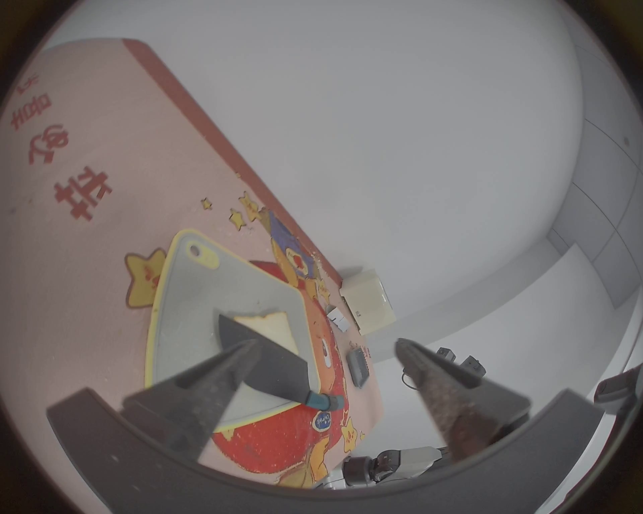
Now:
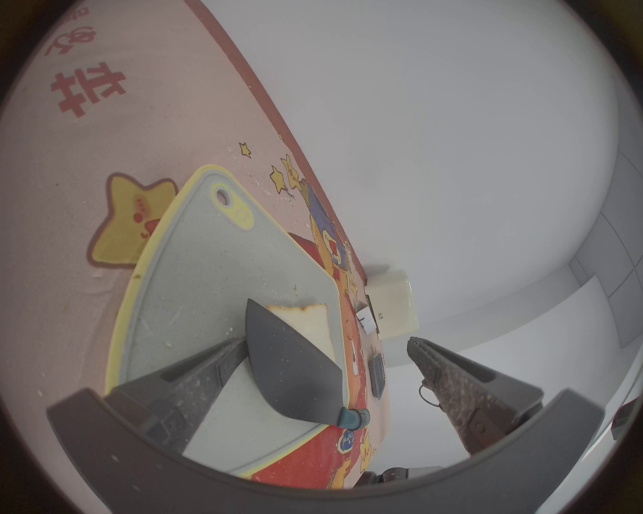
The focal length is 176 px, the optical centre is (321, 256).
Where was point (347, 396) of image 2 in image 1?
[317, 383]
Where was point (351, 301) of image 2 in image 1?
[321, 304]
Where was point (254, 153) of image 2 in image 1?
[214, 203]
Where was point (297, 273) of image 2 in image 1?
[259, 291]
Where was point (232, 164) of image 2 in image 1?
[198, 221]
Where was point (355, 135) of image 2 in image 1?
[305, 159]
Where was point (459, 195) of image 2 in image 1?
[414, 194]
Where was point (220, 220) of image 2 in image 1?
[196, 266]
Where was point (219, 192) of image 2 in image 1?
[192, 247]
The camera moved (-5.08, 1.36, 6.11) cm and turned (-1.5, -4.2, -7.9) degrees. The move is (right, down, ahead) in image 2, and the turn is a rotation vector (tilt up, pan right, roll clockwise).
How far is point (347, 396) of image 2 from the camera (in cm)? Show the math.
Match in image 1: (317, 383)
Lens distortion: too large to triangulate
Depth by eye ≈ 20.0 cm
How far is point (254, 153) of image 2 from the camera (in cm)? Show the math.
Match in image 1: (214, 203)
Lens distortion: too large to triangulate
Depth by eye ≈ 17.3 cm
